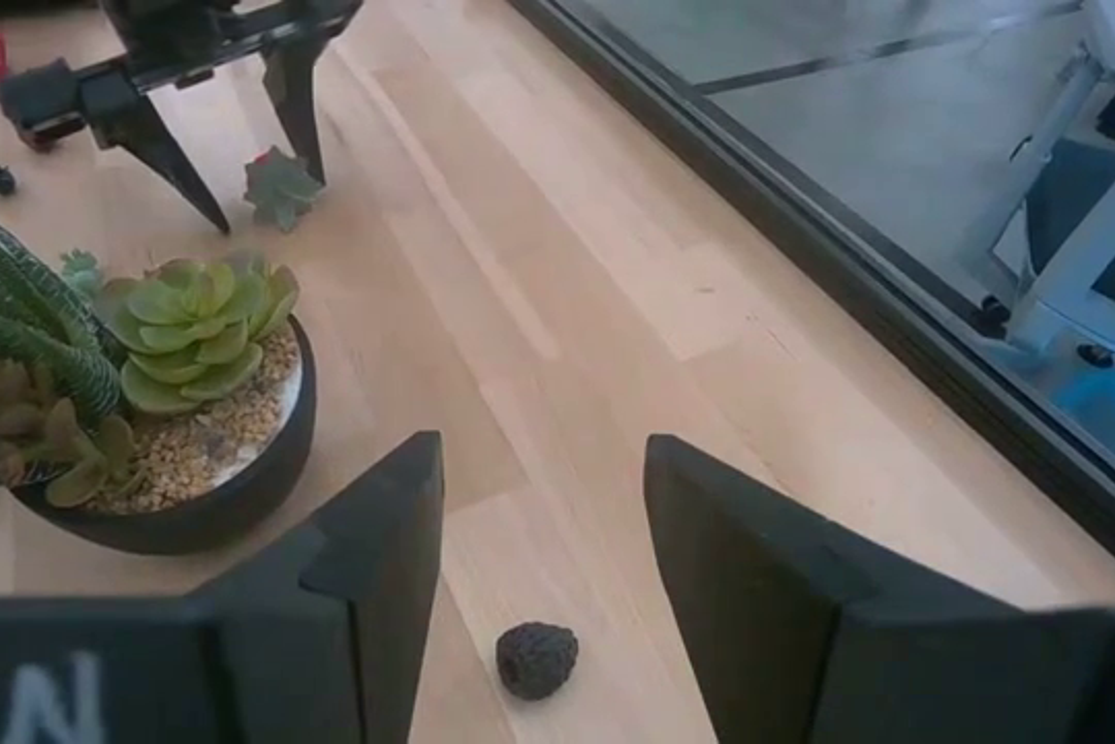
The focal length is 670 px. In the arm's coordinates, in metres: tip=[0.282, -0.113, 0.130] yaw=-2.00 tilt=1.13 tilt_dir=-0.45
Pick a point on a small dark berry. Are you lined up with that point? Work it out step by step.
Small dark berry: pixel (537, 660)
Spot straight below the gripper: (493, 737)
Error right in the image ≈ 0.015 m
Error up in the image ≈ 0.019 m
Image right, in the arm's axes = (cos(yaw), sin(yaw)) = (cos(-2.00), sin(-2.00)) = (-0.416, -0.909)
Image up, in the arm's axes = (-sin(yaw), cos(yaw)) = (0.909, -0.416)
Move = error right × image right + error up × image up = 0.015 × (-0.416, -0.909) + 0.019 × (0.909, -0.416) = (0.011, -0.022) m
Target = tip + move = (0.282, -0.113) + (0.011, -0.022) = (0.293, -0.135) m
Distance to move = √(0.011² + (-0.022)²) = 0.025 m
Lined up (within 0.02 m)? 0.025 ≥ 0.02, so no
